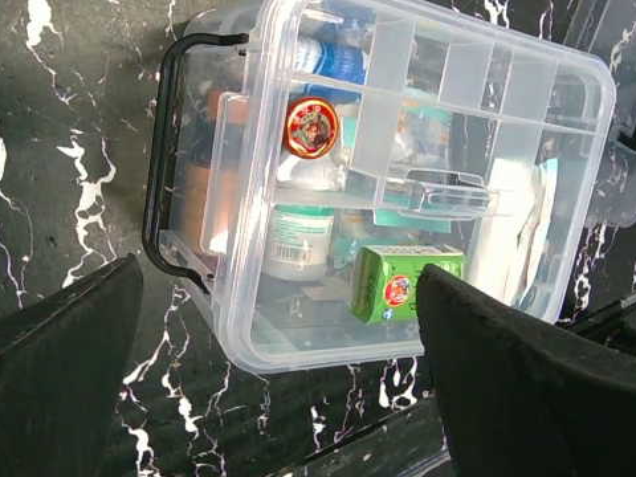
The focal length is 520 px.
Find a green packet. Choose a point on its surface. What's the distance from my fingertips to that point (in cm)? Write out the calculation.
Where the fingertips would meet: pixel (275, 271), depth ≈ 14.9 cm
Green packet: pixel (387, 270), depth ≈ 23.5 cm
Ahead = object depth - fingertip depth = 23.5 - 14.9 = 8.6 cm
Right of the fingertips ≈ 4.9 cm
Down from the fingertips ≈ 1.1 cm
Total distance = √(ahead² + right² + down²) = √(8.6² + 4.9² + 1.1²) = 10.0 cm
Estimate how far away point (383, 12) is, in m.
0.20
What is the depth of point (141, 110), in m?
0.29
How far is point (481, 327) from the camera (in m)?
0.10
